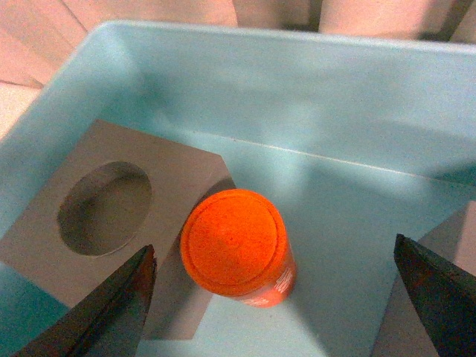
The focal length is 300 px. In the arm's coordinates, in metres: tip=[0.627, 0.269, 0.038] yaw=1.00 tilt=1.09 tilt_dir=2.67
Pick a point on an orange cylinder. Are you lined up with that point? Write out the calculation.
Orange cylinder: at (236, 249)
Where the gripper would land if it went straight down: (267, 266)
Gap right in the image ≈ -0.013 m
Gap up in the image ≈ 0.007 m
Image right, in the arm's axes = (cos(yaw), sin(yaw)) = (cos(1.00), sin(1.00)) = (0.540, 0.841)
Image up, in the arm's axes = (-sin(yaw), cos(yaw)) = (-0.841, 0.540)
Move = gap right × image right + gap up × image up = -0.013 × (0.540, 0.841) + 0.007 × (-0.841, 0.540) = (-0.013, -0.007) m
Goal = tip + move = (0.627, 0.269) + (-0.013, -0.007) = (0.614, 0.262) m
Distance to move = √((-0.013)² + (-0.007)²) = 0.015 m
Lined up (within 0.02 m)? 0.015 < 0.02, so yes
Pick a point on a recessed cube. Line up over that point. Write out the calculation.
Recessed cube: at (104, 216)
Where the gripper would land if it went straight down: (267, 266)
Gap right in the image ≈ -0.086 m
Gap up in the image ≈ 0.033 m
Image right, in the arm's axes = (cos(yaw), sin(yaw)) = (cos(1.00), sin(1.00)) = (0.540, 0.841)
Image up, in the arm's axes = (-sin(yaw), cos(yaw)) = (-0.841, 0.540)
Move = gap right × image right + gap up × image up = -0.086 × (0.540, 0.841) + 0.033 × (-0.841, 0.540) = (-0.074, -0.055) m
Goal = tip + move = (0.627, 0.269) + (-0.074, -0.055) = (0.553, 0.214) m
Distance to move = √((-0.074)² + (-0.055)²) = 0.092 m
Already lined up (within 0.02 m)? 0.092 ≥ 0.02, so no
